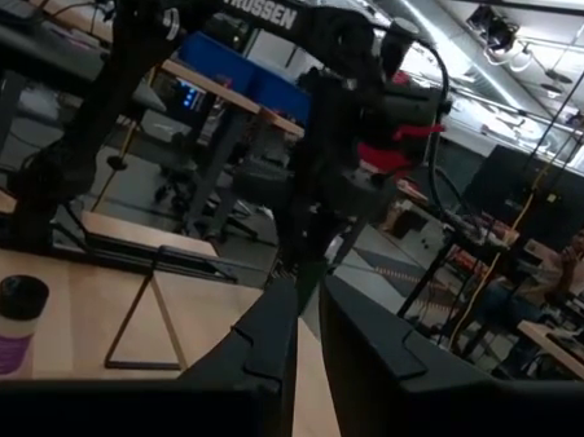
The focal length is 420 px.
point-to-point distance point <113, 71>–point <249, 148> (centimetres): 220.4
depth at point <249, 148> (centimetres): 272.0
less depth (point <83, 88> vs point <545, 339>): point <83, 88>
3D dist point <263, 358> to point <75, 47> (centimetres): 128.0
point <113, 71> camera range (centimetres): 53.3
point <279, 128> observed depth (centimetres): 272.6
